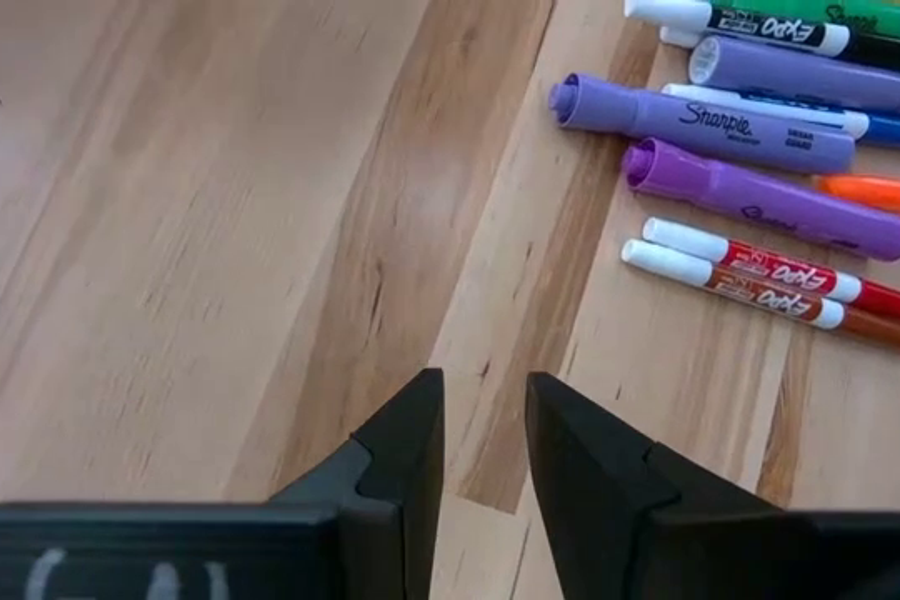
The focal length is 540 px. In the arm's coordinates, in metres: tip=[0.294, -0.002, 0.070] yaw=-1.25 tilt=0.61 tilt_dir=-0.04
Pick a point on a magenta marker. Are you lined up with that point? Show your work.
Magenta marker: pixel (735, 192)
Going straight down, the gripper lands at: (427, 409)
Error right in the picture: about 0.109 m
Error up in the picture: about 0.078 m
Picture right, in the arm's axes = (cos(yaw), sin(yaw)) = (cos(-1.25), sin(-1.25)) = (0.315, -0.949)
Picture up, in the arm's axes = (-sin(yaw), cos(yaw)) = (0.949, 0.315)
Move = error right * picture right + error up * picture up = 0.109 * (0.315, -0.949) + 0.078 * (0.949, 0.315) = (0.108, -0.079) m
Target = tip + move = (0.294, -0.002) + (0.108, -0.079) = (0.402, -0.081) m
Length of the move = sqrt(0.108^2 + (-0.079)^2) = 0.134 m
Lined up (within 0.02 m)? 0.134 >= 0.02, so no
